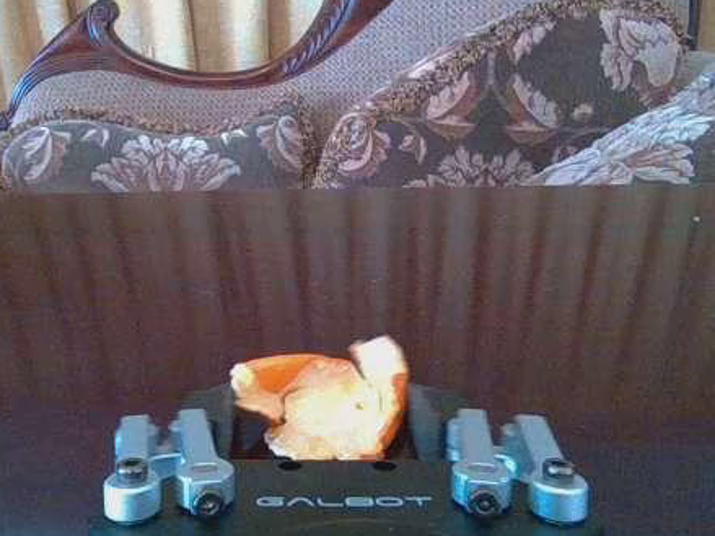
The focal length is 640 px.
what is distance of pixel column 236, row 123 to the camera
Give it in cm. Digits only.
142.2
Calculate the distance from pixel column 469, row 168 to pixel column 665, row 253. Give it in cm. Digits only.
98.3
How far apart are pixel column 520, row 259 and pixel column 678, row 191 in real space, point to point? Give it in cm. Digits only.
15.0
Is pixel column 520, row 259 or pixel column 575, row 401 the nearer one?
pixel column 575, row 401
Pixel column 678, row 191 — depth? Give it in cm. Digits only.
41.6
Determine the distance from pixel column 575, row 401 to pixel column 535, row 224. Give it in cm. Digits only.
16.2
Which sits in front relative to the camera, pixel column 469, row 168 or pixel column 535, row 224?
pixel column 535, row 224
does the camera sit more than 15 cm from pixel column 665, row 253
Yes
